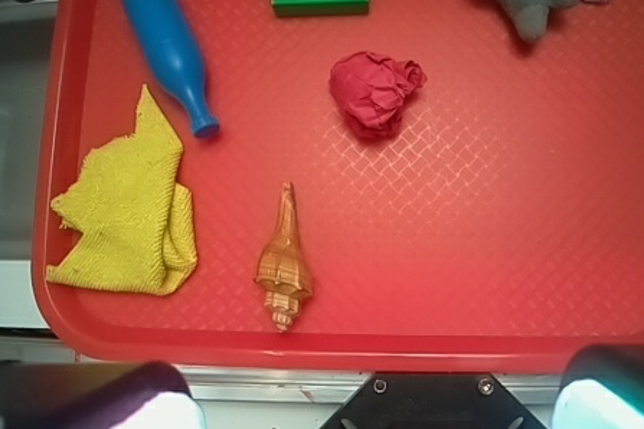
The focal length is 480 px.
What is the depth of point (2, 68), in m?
0.323
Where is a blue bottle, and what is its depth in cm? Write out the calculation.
Pixel: (167, 49)
Edges: (148, 66), (197, 43)
Size in pixels = sqrt((197 - 148)^2 + (66 - 43)^2) = 54 px
Real size ≈ 3.4 cm
Depth = focal length * real size / size in pixels = 480 * 3.4 / 54 = 30.2 cm
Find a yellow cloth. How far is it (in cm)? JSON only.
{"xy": [127, 213], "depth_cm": 29.6}
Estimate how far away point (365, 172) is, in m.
0.305
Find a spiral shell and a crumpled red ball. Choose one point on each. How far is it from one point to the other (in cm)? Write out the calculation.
Spiral shell: pixel (283, 261), depth ≈ 27.9 cm
Crumpled red ball: pixel (376, 89), depth ≈ 27.2 cm
Difference across the image ≈ 11.3 cm
Depth difference = 27.9 - 27.2 = 0.7 cm
Distance = sqrt(difference across the image^2 + depth difference^2) = sqrt(11.3^2 + 0.7^2) = 11.3 cm
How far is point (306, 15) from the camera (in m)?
0.315
